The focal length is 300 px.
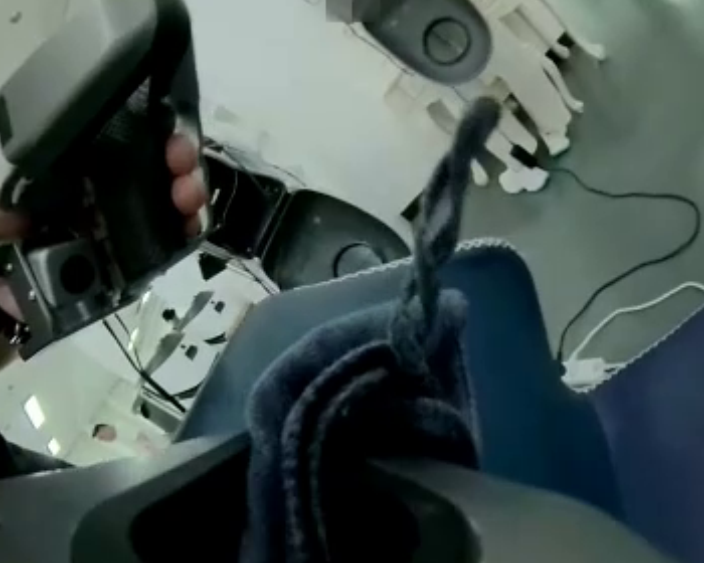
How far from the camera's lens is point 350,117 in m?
1.85

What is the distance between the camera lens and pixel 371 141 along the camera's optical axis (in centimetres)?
194.1

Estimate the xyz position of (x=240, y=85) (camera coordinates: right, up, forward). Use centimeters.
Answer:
(-68.2, 129.7, 170.7)

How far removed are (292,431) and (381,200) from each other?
85.86 inches

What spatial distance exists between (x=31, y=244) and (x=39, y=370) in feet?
16.13

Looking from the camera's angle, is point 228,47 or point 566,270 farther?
point 228,47

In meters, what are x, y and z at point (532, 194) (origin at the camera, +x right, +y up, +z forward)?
(0.844, 0.402, 1.337)

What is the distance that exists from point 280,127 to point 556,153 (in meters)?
1.58

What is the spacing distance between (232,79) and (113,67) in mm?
2169

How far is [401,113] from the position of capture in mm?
1566

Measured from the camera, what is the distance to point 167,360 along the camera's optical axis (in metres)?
1.90

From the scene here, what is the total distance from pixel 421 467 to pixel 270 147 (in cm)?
215.5

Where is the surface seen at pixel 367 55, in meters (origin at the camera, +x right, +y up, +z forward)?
(0.140, 1.397, 1.668)

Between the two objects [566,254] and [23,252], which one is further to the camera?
[566,254]

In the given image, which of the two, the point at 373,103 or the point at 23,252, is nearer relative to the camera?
the point at 23,252

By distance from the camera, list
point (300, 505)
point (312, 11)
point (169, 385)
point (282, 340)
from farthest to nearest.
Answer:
point (169, 385)
point (312, 11)
point (282, 340)
point (300, 505)

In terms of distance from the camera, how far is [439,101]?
58.95 inches

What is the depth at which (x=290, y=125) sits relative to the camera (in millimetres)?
1855

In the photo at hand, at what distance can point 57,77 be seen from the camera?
0.189ft

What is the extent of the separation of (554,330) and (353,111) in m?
1.67

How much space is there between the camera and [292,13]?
1512 millimetres

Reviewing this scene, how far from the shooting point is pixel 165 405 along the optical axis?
5.830 ft

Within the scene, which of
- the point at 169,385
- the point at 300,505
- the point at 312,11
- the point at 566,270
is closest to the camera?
the point at 300,505
